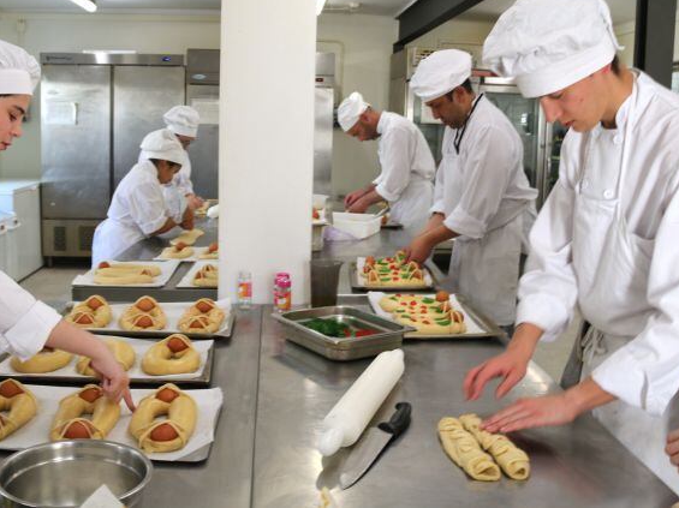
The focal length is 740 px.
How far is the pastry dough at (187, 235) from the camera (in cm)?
347.3
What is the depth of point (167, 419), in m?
1.469
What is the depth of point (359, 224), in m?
4.043
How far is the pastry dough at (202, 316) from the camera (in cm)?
217.2
